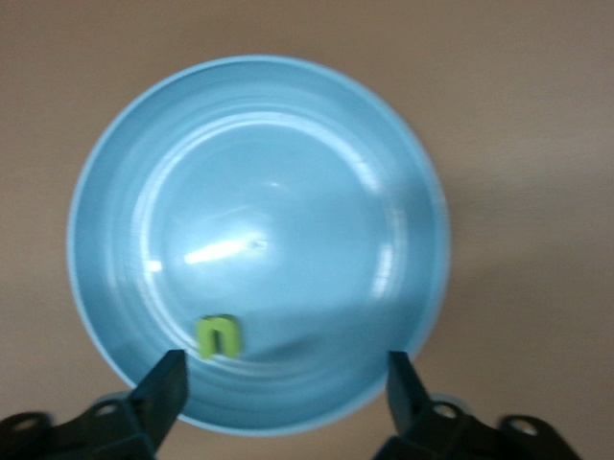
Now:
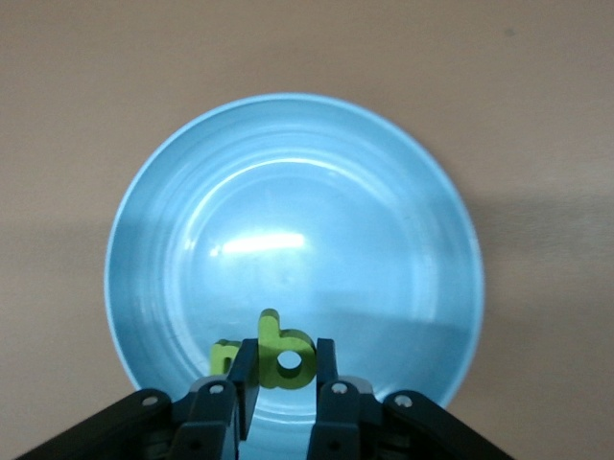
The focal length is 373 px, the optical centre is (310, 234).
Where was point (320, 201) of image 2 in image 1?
[277, 162]
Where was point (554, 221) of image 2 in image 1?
[488, 143]
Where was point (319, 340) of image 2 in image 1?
on the gripper
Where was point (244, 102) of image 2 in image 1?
[185, 73]
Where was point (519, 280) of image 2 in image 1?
[469, 200]
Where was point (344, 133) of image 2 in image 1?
[288, 91]
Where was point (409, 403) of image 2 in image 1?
on the gripper
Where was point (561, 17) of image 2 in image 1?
out of view
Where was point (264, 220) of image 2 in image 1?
[225, 190]
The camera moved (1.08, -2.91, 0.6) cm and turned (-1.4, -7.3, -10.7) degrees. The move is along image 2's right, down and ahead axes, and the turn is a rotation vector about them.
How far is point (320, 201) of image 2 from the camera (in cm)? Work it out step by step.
Same point in image 1: (277, 162)
Lens distortion: small
Corrected for the turn = (277, 162) rotated by (1.4, 7.3, 10.7) degrees = (339, 152)
Parallax in y = 152 - 201 = -49 px
Pixels from centre = 152 - 234 = -82 px
Depth = (focal length * move down - pixels from centre * move ahead) / parallax = (373 * (-2.91) - (-82) * 0.6) / (-49) = (-1085.43 - (-49.2)) / (-49) = -1036.23 / (-49) = 21.1 cm
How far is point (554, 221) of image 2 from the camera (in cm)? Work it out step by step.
Same point in image 1: (488, 143)
Lens distortion: small
Corrected for the turn = (488, 143) rotated by (1.4, 7.3, 10.7) degrees = (568, 168)
Parallax in y = 168 - 221 = -53 px
Pixels from centre = 168 - 234 = -66 px
Depth = (focal length * move down - pixels from centre * move ahead) / parallax = (373 * (-2.91) - (-66) * 0.6) / (-53) = (-1085.43 - (-39.6)) / (-53) = -1045.83 / (-53) = 19.7 cm
